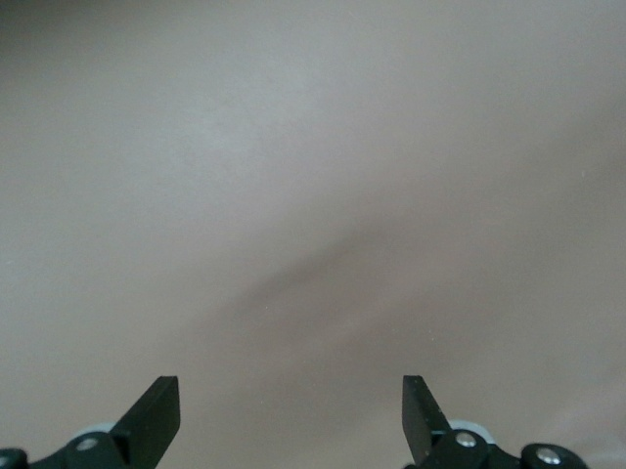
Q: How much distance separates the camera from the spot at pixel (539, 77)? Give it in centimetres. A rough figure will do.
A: The spot at pixel (539, 77) sits about 54cm away.
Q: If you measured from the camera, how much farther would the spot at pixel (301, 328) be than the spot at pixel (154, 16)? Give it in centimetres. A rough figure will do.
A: About 10cm.
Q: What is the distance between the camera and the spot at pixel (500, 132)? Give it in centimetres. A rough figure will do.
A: Maybe 55cm.
